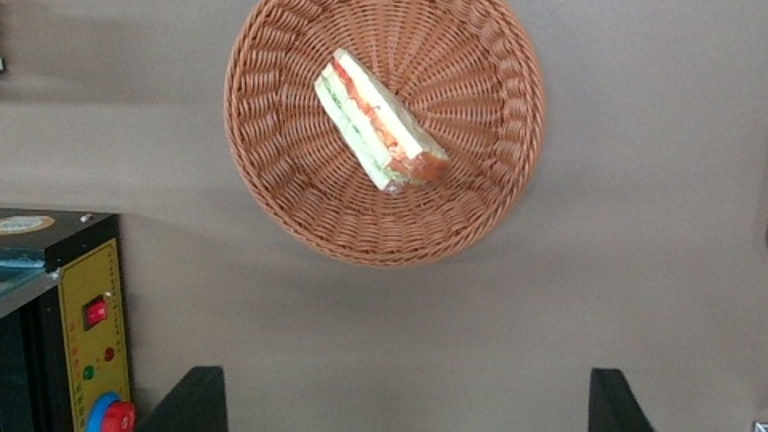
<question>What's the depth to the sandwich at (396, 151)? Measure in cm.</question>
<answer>around 50.5 cm</answer>
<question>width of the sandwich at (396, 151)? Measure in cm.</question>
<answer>around 5.8 cm</answer>
